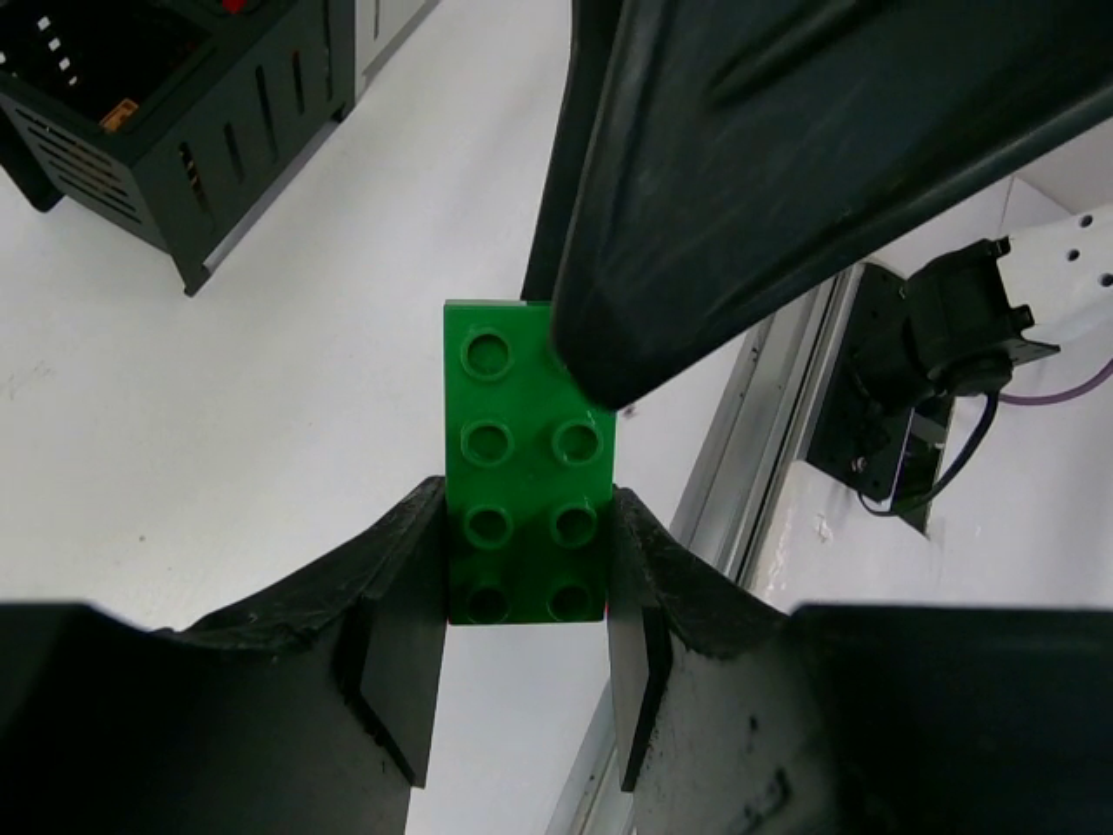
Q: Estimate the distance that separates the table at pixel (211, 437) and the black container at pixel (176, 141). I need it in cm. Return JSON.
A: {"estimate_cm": 16.5}
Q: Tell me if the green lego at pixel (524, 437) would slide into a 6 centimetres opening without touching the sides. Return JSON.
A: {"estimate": true}
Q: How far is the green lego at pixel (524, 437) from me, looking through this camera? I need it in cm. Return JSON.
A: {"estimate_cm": 12.9}
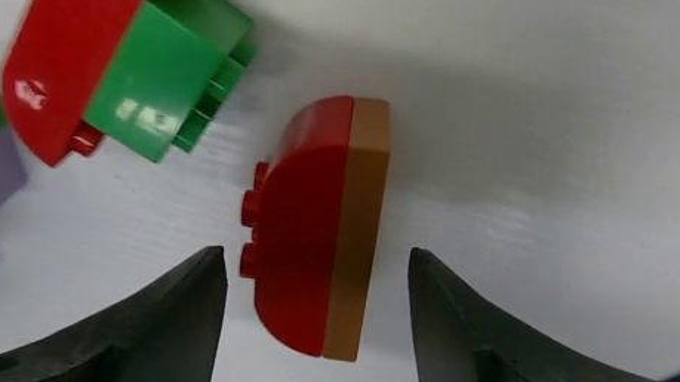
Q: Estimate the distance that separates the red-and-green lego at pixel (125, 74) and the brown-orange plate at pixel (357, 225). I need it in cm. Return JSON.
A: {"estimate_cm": 6.0}
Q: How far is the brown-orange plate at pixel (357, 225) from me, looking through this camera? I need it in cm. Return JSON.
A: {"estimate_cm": 13.5}
